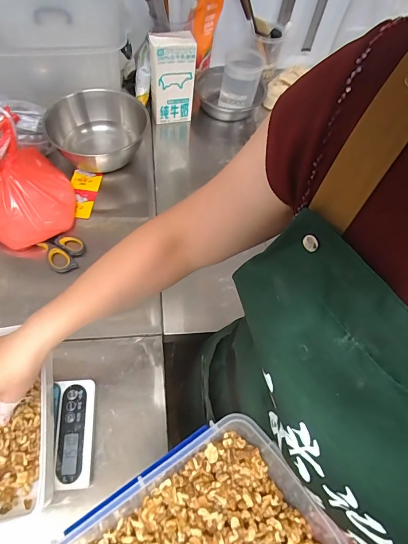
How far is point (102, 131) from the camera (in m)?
0.726
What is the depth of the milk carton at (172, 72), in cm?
80.9
